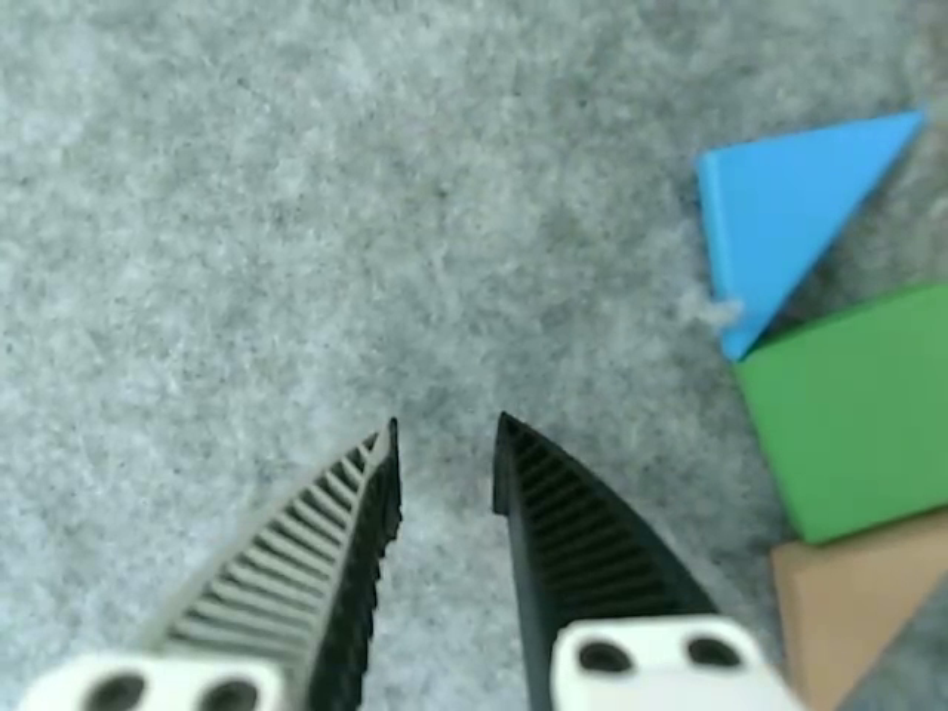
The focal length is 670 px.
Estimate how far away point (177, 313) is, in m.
0.13
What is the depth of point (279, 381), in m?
0.13
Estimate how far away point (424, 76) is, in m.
0.12
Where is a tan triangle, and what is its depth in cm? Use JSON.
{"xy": [852, 608], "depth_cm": 11.6}
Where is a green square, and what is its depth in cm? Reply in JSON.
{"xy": [859, 408], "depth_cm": 11.1}
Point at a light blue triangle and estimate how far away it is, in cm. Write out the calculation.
Pixel: (785, 215)
Endpoints: (713, 149), (832, 241)
Apparent size = √((832 − 713)² + (241 − 149)²) = 150 px
Actual size ≈ 2.3 cm
Depth = focal length × actual size ÷ apparent size = 670 × 2.3 ÷ 150 = 10.3 cm
